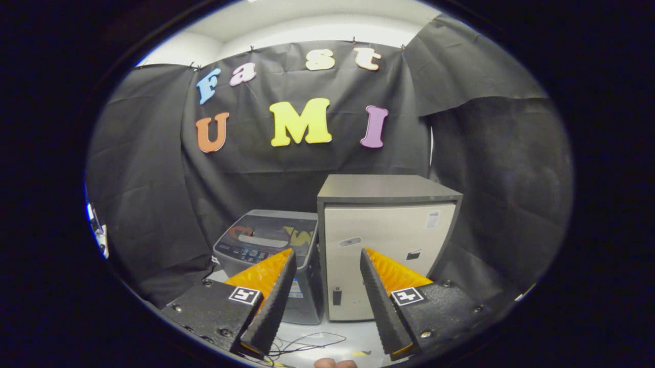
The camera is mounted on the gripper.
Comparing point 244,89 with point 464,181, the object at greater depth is point 244,89.
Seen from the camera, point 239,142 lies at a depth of 86.1 cm.
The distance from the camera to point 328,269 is 40.2 cm.
